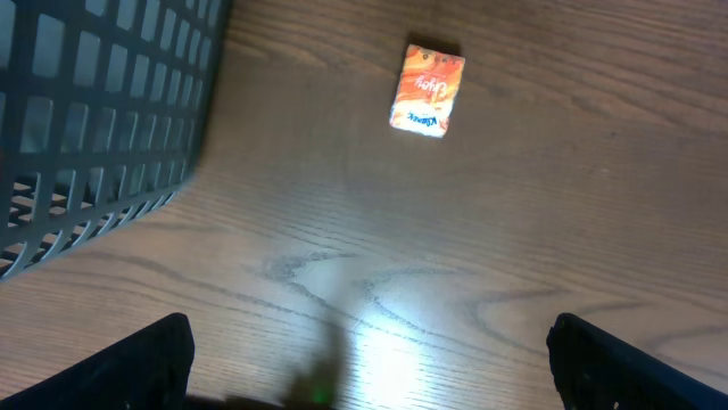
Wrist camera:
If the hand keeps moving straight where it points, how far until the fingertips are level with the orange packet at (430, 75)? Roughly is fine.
0.28 m
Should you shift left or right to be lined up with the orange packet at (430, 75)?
Right
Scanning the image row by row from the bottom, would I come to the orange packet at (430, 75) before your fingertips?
No
